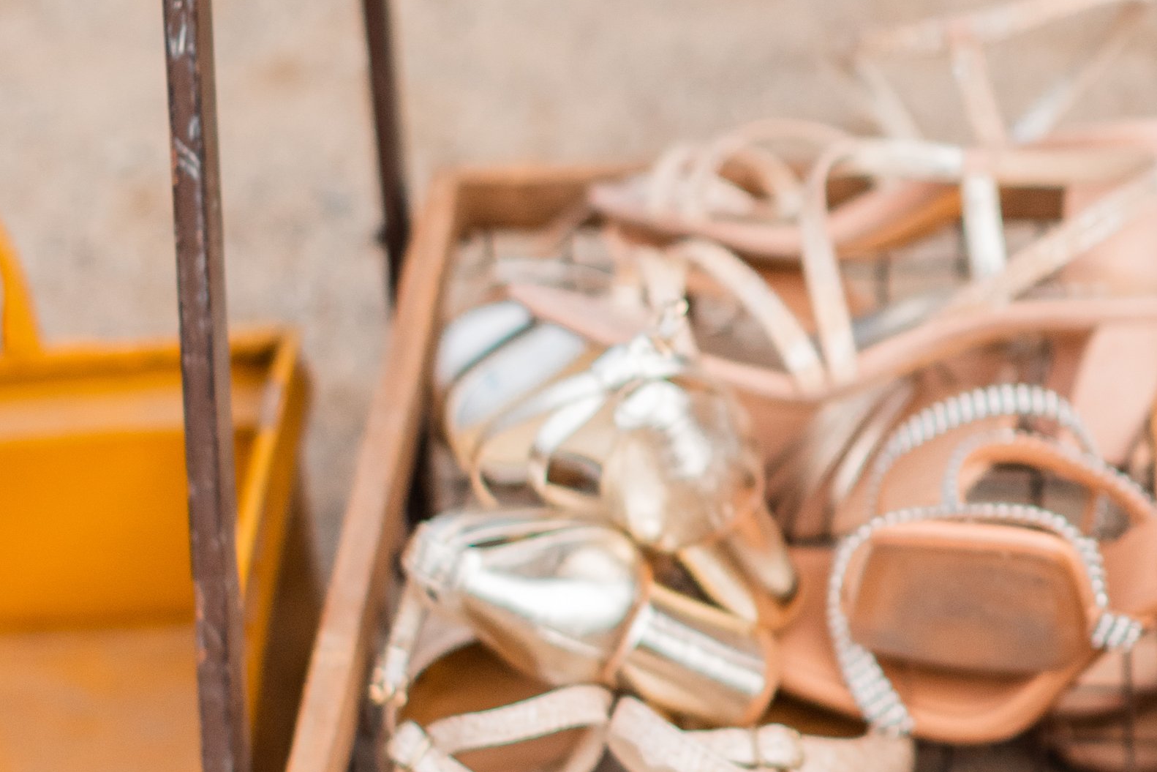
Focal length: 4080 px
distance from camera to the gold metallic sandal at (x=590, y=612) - 1.31 meters.
